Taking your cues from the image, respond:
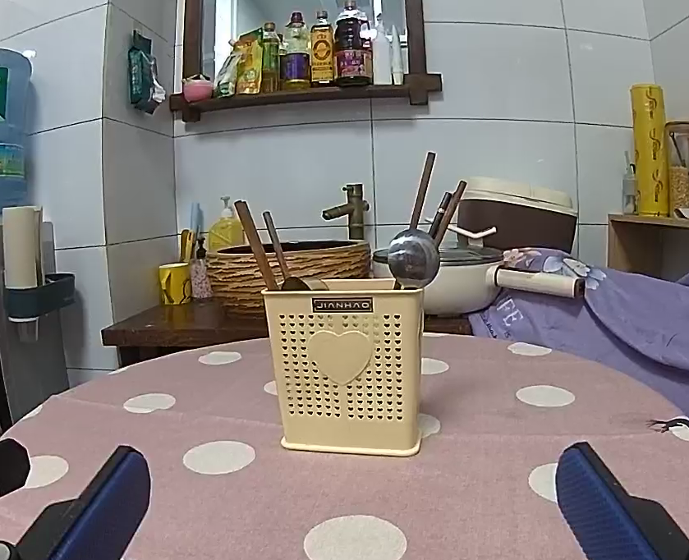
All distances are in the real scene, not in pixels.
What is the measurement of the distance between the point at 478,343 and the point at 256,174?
0.88 meters

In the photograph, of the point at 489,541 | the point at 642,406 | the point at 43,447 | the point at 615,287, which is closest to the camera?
the point at 489,541

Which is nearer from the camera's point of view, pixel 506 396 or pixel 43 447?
pixel 43 447

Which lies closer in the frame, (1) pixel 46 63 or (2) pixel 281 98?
(1) pixel 46 63

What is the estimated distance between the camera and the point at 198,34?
1361mm

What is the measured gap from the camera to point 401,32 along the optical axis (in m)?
1.34

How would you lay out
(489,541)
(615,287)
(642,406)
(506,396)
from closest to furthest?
(489,541) < (642,406) < (506,396) < (615,287)

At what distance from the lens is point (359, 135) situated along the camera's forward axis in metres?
1.38

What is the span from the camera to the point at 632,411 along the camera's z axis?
0.48 metres

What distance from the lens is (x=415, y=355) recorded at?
1.405 feet

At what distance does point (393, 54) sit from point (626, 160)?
751 millimetres

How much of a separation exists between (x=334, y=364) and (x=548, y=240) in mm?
874

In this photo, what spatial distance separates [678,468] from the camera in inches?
13.77

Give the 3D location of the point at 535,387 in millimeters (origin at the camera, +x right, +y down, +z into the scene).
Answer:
(235, 132, 582)

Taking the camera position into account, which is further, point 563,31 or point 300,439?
point 563,31

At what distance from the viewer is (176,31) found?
4.543 feet

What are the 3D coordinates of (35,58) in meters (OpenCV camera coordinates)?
(-0.788, -0.574, 1.027)

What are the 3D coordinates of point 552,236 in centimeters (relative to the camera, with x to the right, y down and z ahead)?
(49.8, -10.7, 114.0)

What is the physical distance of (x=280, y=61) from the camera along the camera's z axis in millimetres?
1304

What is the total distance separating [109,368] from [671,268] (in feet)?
5.03

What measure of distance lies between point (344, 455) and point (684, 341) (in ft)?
2.01

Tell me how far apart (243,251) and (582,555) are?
1121mm

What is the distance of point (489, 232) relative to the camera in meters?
1.04
